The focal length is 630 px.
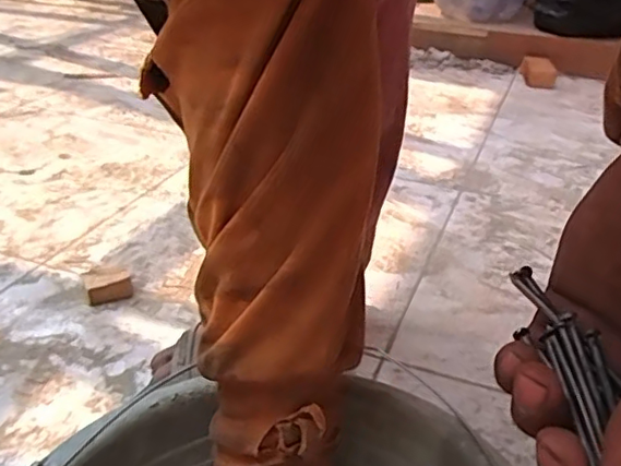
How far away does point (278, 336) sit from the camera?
0.272m

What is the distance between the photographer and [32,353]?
60.3 centimetres

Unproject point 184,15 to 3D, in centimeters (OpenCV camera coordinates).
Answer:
(-4.9, -8.5, 25.3)

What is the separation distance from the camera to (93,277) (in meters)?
0.670

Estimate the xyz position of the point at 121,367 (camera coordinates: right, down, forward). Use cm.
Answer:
(-17.2, 12.3, 58.6)

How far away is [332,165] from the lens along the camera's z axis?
268 mm

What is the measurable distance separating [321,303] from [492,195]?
0.699 meters

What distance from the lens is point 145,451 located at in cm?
32.7

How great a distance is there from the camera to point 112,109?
1.216 meters

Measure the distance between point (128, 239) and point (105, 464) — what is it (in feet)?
1.654

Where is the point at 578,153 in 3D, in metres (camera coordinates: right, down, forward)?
(0.464, -0.137, 1.077)

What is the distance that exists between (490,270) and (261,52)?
55.5cm

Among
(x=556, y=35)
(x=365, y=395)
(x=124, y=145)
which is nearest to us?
(x=365, y=395)

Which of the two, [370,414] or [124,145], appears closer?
[370,414]

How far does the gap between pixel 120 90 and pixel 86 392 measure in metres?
0.893

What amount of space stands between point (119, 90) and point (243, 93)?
1148 millimetres

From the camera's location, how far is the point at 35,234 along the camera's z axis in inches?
31.30

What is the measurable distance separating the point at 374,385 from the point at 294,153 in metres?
0.144

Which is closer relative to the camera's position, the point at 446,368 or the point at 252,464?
the point at 252,464

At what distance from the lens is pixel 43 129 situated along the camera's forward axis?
109.9 cm

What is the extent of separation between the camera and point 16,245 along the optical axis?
2.528ft

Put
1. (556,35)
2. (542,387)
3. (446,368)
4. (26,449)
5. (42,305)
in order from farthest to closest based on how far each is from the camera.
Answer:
1. (556,35)
2. (42,305)
3. (446,368)
4. (26,449)
5. (542,387)

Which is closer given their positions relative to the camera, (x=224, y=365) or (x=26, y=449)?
(x=224, y=365)
